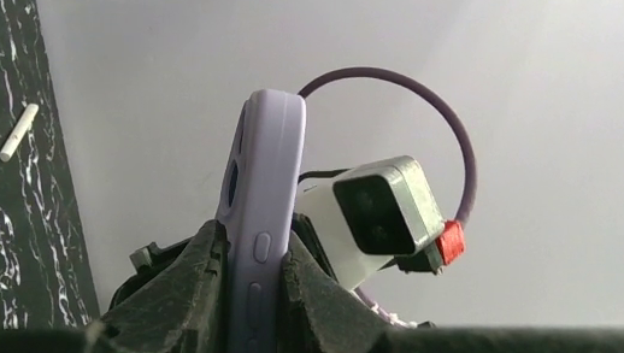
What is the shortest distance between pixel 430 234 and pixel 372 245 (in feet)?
0.099

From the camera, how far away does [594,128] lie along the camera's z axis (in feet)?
2.768

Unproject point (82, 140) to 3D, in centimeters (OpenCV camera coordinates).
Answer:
(-36.0, -5.7, 78.5)

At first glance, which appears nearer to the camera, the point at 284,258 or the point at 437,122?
the point at 284,258

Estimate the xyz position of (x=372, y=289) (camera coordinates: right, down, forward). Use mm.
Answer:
(95, 180, 845)

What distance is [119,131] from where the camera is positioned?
2.597 ft

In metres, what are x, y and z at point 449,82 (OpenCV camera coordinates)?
(0.210, -0.145, 0.824)

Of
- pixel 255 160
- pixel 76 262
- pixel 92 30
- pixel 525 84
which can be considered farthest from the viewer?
pixel 525 84

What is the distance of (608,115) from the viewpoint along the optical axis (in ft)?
2.765

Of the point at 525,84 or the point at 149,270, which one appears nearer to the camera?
the point at 149,270

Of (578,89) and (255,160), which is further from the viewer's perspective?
(578,89)

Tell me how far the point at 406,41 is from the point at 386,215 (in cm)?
62.0

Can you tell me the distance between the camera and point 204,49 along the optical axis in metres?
0.795

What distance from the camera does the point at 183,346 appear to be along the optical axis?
0.064m

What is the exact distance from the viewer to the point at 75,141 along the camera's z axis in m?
0.782

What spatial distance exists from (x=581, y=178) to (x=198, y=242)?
2.806ft

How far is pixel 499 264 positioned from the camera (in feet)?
2.823

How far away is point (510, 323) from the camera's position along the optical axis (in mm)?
875

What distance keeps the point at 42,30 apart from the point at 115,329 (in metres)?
0.805

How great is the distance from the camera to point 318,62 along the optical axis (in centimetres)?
81.2

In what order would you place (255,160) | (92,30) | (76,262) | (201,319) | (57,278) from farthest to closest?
(92,30)
(76,262)
(57,278)
(255,160)
(201,319)

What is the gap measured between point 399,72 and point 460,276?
0.337 metres

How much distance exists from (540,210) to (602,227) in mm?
104
